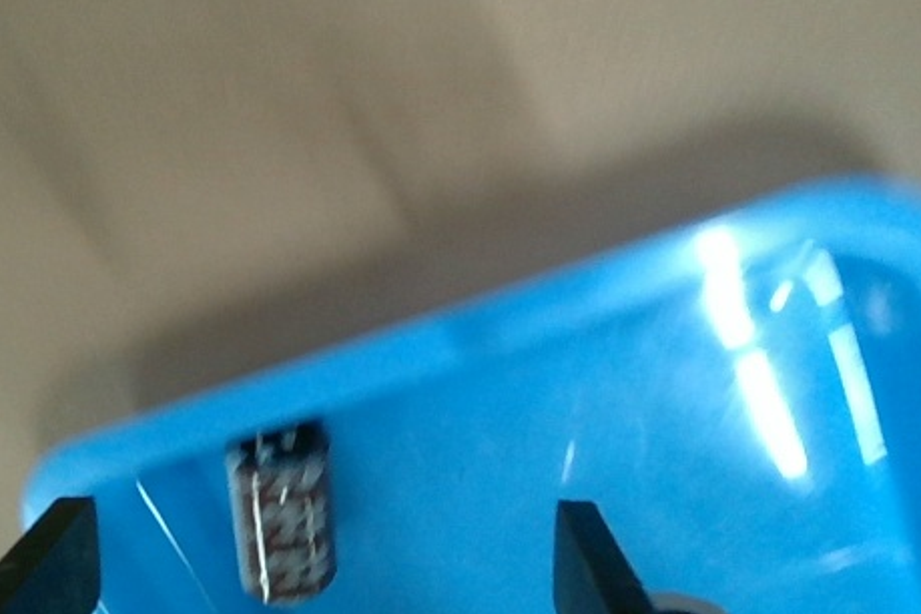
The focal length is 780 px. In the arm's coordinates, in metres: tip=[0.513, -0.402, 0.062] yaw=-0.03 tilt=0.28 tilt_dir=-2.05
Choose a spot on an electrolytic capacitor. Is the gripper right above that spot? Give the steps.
Electrolytic capacitor: at (277, 470)
Going straight down, the gripper lands at: (366, 389)
Offset right in the image: about -0.023 m
Offset up in the image: about -0.015 m
Image right, in the arm's axes = (cos(yaw), sin(yaw)) = (cos(-0.03), sin(-0.03)) = (1.000, -0.030)
Image up, in the arm's axes = (-sin(yaw), cos(yaw)) = (0.030, 1.000)
Move = offset right * image right + offset up * image up = -0.023 * (1.000, -0.030) + (-0.015) * (0.030, 1.000) = (-0.023, -0.014) m
New position = tip + move = (0.513, -0.402) + (-0.023, -0.014) = (0.490, -0.416) m
Length of the move = sqrt((-0.023)^2 + (-0.014)^2) = 0.027 m
Lined up (within 0.02 m)? 0.027 >= 0.02, so no
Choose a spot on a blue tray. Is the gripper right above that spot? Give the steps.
Blue tray: at (773, 386)
Going straight down, the gripper lands at: (366, 389)
Offset right in the image: about 0.111 m
Offset up in the image: about 0.007 m
Image right, in the arm's axes = (cos(yaw), sin(yaw)) = (cos(-0.03), sin(-0.03)) = (1.000, -0.030)
Image up, in the arm's axes = (-sin(yaw), cos(yaw)) = (0.030, 1.000)
Move = offset right * image right + offset up * image up = 0.111 * (1.000, -0.030) + 0.007 * (0.030, 1.000) = (0.111, 0.004) m
New position = tip + move = (0.513, -0.402) + (0.111, 0.004) = (0.624, -0.398) m
Length of the move = sqrt(0.111^2 + 0.004^2) = 0.111 m
Lined up (within 0.02 m)? 0.111 >= 0.02, so no
